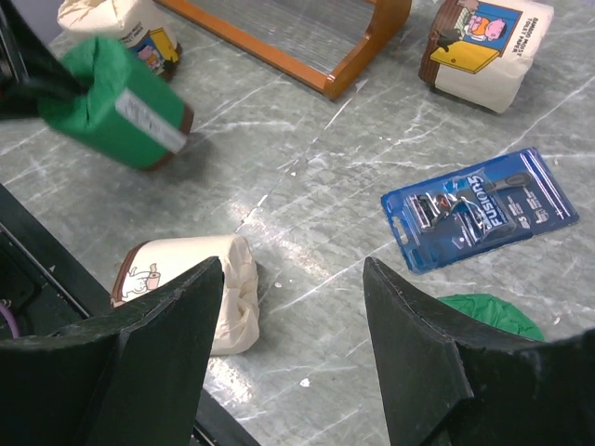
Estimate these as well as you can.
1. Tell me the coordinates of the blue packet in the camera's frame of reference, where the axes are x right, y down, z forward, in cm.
(21.1, -2.1, 39.5)
